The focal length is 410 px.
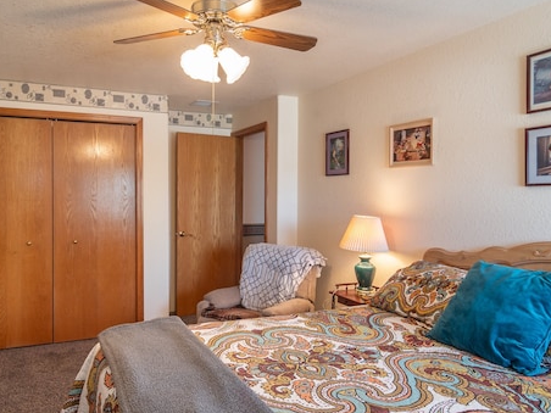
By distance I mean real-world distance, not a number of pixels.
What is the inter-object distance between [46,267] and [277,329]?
8.10 feet

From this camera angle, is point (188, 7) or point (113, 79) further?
point (113, 79)

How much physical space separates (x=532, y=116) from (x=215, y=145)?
9.80 feet

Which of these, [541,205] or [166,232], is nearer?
[541,205]

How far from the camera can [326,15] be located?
2327 millimetres

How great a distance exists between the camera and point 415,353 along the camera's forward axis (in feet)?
5.90

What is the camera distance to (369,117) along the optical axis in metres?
3.29

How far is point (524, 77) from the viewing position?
236 cm

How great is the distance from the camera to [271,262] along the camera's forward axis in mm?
3429

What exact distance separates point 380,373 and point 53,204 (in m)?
3.10

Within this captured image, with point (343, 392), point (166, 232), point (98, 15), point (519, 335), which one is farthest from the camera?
point (166, 232)

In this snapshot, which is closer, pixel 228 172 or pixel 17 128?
pixel 17 128

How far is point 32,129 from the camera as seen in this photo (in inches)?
134

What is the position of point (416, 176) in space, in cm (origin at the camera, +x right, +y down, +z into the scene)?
(94, -20, 294)

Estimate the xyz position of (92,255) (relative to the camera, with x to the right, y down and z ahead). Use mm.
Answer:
(-1696, 449, 3634)

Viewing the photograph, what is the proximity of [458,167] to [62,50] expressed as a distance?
266 centimetres

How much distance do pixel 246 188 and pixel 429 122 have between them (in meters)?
2.66

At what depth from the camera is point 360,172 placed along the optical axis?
3.38 meters

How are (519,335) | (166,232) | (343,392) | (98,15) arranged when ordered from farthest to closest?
(166,232)
(98,15)
(519,335)
(343,392)

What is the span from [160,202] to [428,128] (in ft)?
7.99

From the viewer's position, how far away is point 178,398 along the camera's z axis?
1230 millimetres

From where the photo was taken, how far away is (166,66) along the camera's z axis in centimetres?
307

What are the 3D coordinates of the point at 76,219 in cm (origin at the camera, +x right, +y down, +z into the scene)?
(-180, 12, 356)
